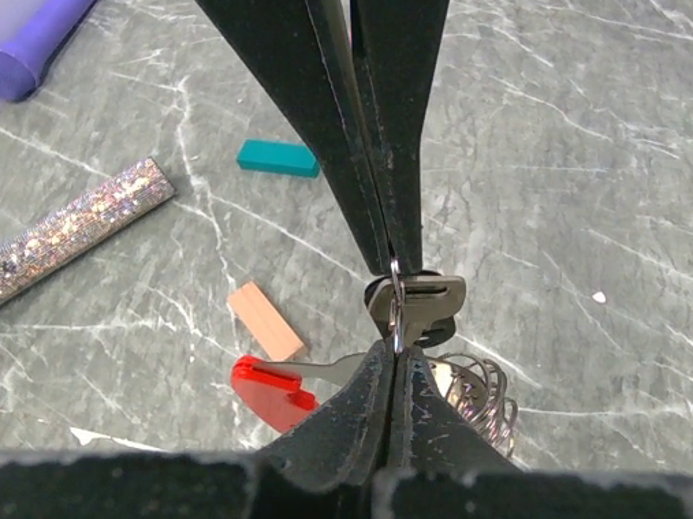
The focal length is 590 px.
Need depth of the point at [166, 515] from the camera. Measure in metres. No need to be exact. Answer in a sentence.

In this image, the depth of the point at [166, 515] is roughly 0.03 m.

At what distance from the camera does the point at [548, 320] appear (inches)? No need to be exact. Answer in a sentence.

The point at [548, 320] has a depth from the camera of 16 in.

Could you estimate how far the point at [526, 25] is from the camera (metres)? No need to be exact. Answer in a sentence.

The point at [526, 25] lies at roughly 0.57 m from the camera.

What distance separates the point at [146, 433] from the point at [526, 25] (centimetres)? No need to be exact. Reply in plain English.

Straight-line distance, the point at [146, 433] to the point at [526, 25]: 50 cm.

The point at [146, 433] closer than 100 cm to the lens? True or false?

True

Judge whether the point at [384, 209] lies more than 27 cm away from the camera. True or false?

False

